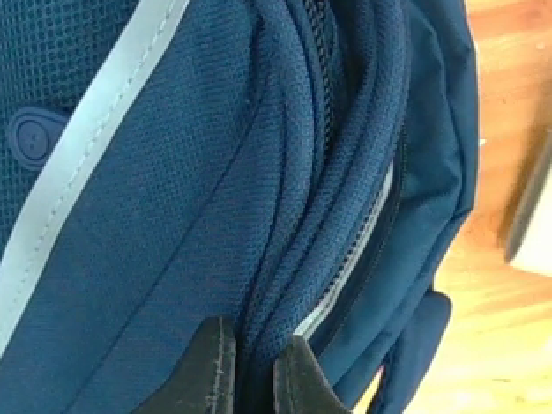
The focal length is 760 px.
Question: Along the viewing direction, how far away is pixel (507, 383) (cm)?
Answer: 39.2 centimeters.

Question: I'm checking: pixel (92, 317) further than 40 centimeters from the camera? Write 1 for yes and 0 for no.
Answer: 0

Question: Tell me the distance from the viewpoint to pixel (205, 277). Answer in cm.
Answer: 14.5 centimeters.

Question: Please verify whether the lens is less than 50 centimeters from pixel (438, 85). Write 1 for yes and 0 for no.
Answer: 1

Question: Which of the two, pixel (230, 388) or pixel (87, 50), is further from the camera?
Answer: Pixel (87, 50).

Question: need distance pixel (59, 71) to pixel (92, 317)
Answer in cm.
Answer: 5.6 centimeters.

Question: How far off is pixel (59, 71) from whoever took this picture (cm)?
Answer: 17.3 centimeters.

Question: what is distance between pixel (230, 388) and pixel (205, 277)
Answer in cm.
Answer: 3.9 centimeters.

